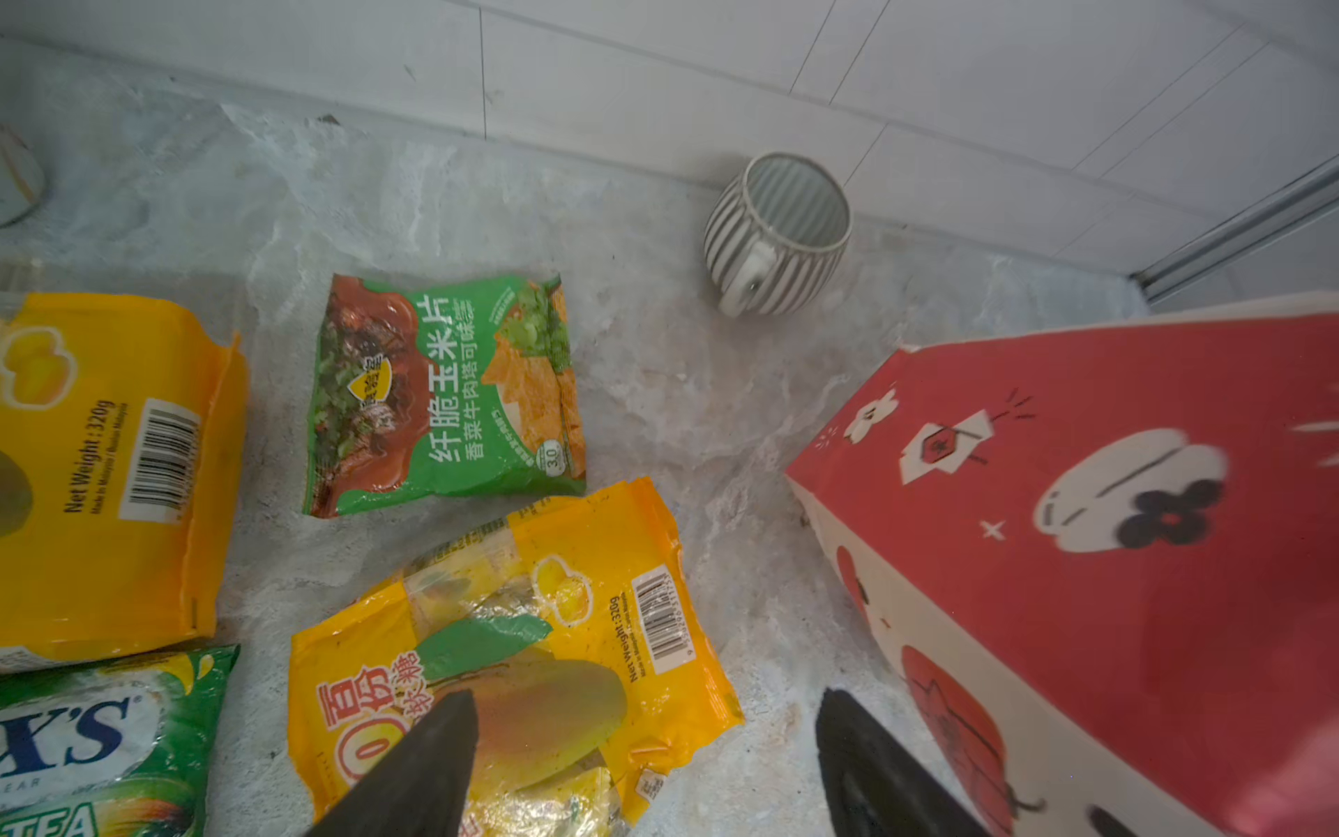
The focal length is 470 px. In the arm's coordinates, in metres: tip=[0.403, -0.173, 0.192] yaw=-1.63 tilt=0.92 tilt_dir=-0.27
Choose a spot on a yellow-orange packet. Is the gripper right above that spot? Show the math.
Yellow-orange packet: pixel (579, 653)
Spot straight below the gripper: (563, 691)
Error right in the picture ≈ 0.007 m
Error up in the picture ≈ 0.014 m
Picture right, in the arm's axes = (cos(yaw), sin(yaw)) = (cos(-1.63), sin(-1.63)) = (-0.059, -0.998)
Picture up, in the arm's axes = (-sin(yaw), cos(yaw)) = (0.998, -0.059)
Move = error right · picture right + error up · picture up = 0.007 · (-0.059, -0.998) + 0.014 · (0.998, -0.059) = (0.014, -0.008) m
Target = tip + move = (0.403, -0.173) + (0.014, -0.008) = (0.417, -0.181) m
Distance to move = √(0.014² + (-0.008)²) = 0.016 m
Lined up (within 0.02 m)? 0.016 < 0.02, so yes
